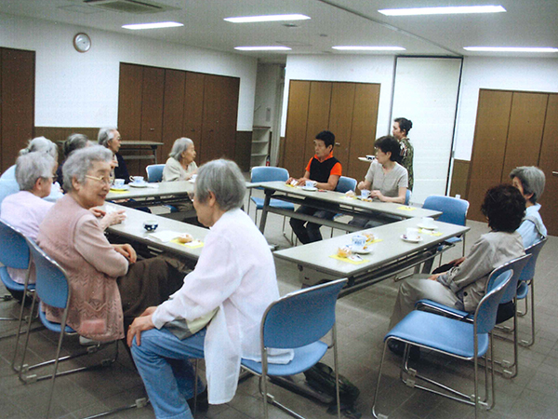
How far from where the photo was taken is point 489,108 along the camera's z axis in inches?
328

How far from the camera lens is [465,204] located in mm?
4852

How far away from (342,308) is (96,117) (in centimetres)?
655

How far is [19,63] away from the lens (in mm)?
7797

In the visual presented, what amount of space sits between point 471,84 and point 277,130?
557 centimetres

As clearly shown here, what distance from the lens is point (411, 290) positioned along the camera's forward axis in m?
3.15

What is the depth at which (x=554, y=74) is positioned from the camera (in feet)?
25.5

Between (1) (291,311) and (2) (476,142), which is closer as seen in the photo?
(1) (291,311)

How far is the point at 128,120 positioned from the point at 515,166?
6.81 meters

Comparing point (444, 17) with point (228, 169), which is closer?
point (228, 169)

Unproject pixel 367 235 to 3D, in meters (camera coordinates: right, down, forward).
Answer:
(0.61, 0.18, 3.47)

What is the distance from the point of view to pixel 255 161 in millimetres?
12844

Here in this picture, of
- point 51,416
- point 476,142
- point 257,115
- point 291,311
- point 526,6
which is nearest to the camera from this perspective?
point 291,311

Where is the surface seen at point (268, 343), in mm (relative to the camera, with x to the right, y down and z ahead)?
(-43, 539, 2047)

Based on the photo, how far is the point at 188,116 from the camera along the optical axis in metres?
10.5

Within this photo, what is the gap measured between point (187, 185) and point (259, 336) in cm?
322

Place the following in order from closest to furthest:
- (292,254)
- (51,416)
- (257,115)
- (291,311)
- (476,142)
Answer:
(291,311), (51,416), (292,254), (476,142), (257,115)

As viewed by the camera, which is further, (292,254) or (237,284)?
(292,254)

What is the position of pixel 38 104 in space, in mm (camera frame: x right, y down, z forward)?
(-3858, -1679, 8133)

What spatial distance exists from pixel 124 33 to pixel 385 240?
7390mm

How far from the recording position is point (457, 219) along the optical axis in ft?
16.0

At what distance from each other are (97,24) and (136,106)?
1762mm

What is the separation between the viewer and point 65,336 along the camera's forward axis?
10.9 ft
